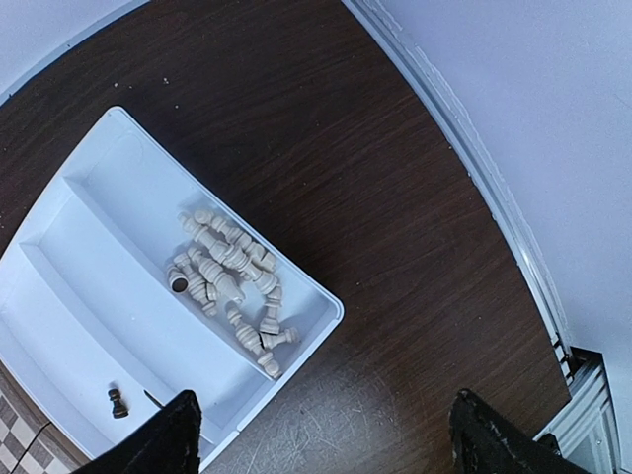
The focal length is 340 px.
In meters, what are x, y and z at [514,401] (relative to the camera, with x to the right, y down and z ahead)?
(0.223, 0.192, 0.307)

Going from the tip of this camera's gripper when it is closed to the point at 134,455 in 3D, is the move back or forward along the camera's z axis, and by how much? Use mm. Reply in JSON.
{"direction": "back", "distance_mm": 37}

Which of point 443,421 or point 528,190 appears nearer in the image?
point 443,421

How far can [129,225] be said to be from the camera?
0.886 feet

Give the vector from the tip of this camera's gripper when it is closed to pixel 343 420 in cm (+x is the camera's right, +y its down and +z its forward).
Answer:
(1.9, 12.1, 19.1)

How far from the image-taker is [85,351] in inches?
9.99

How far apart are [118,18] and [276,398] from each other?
0.456 meters

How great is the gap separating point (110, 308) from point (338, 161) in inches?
10.02

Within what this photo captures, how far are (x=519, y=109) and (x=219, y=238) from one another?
314mm

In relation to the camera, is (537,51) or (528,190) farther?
(528,190)

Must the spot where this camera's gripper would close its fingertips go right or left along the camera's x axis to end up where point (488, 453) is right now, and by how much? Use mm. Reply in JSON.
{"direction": "right", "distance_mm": 41}

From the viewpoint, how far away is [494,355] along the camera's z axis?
30.9cm

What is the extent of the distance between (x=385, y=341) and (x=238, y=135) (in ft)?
0.769

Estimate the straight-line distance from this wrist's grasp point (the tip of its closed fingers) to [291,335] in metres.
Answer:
0.180

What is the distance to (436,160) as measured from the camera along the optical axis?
32.2 cm

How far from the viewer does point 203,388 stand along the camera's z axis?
265mm

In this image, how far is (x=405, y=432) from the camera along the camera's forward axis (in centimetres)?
28.9

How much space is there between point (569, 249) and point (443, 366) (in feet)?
0.659

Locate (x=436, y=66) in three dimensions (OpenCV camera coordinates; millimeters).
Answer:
(138, -199, 350)

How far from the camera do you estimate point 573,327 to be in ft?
1.163

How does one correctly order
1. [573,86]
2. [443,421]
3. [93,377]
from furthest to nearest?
[443,421]
[93,377]
[573,86]

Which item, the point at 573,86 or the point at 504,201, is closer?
the point at 573,86

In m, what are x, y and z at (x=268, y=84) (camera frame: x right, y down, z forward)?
(-0.052, -0.148, 0.307)

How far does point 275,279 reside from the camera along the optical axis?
27.1 cm

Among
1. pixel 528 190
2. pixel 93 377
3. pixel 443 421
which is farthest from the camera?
pixel 528 190

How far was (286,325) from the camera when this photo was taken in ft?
0.912

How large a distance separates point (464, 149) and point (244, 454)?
0.385m
